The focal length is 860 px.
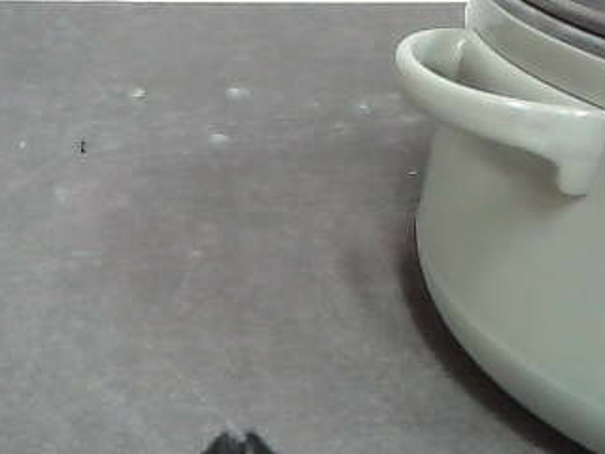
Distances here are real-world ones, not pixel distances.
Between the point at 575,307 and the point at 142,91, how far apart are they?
0.365m

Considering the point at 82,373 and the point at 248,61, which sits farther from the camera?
the point at 248,61

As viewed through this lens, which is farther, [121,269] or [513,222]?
[121,269]

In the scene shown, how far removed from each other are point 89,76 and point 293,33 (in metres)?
0.174

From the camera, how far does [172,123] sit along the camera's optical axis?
1.674 feet

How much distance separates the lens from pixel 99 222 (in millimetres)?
404

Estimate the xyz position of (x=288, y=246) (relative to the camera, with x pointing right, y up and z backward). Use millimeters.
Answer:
(-7, -9, -397)

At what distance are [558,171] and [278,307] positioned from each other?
0.147m

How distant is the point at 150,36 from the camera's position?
64.2cm

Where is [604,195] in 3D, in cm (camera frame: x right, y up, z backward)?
(7.9, 0.8, -23.5)

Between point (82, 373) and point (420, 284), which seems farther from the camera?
point (420, 284)

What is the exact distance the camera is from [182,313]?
1.131 feet

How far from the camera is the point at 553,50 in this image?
0.804 ft

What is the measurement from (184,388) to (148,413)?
0.018m

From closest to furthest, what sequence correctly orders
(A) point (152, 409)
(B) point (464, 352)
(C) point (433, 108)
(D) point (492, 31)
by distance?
(C) point (433, 108)
(D) point (492, 31)
(A) point (152, 409)
(B) point (464, 352)

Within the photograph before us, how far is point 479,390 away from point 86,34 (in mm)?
442

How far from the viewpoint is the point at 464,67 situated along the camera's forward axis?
280 mm

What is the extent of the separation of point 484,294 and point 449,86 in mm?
77

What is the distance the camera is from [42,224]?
399 millimetres

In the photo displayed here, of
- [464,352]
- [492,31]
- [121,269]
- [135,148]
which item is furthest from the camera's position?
[135,148]

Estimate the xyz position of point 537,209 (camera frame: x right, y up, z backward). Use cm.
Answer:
(6.7, 0.5, -25.2)

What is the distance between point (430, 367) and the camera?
0.326m

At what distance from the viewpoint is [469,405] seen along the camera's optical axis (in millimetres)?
309
